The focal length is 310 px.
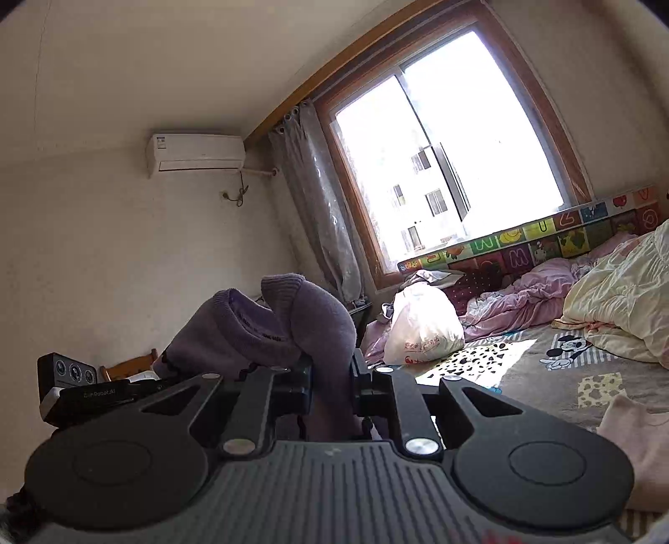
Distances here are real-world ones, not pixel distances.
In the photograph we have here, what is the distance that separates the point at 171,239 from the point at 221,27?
1.525 metres

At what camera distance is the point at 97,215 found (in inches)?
67.92

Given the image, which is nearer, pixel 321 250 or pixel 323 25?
pixel 323 25

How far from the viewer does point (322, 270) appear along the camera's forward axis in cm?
247.6

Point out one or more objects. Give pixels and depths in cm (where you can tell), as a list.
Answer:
- cream quilt (618, 301)
- air conditioner (194, 152): 214.5 cm
- grey cartoon-print sheet (560, 359): 76.6 cm
- sheer curtain (317, 201): 229.0 cm

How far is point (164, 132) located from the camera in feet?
6.776

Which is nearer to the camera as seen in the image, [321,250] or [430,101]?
[430,101]

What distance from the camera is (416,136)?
1.886m

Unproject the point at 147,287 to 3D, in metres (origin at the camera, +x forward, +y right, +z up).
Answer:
(1.902, -1.268, -0.033)

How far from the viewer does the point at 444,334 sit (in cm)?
124.5

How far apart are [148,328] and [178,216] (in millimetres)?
884

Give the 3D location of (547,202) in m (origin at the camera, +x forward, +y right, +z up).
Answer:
(1.444, 1.258, 0.465)

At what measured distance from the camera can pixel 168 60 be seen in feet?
4.462

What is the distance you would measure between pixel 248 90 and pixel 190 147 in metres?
0.637

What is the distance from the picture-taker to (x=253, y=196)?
8.789 feet

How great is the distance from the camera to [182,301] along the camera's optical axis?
80.83 inches

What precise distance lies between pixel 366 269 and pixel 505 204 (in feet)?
3.610

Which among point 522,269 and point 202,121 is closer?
point 522,269
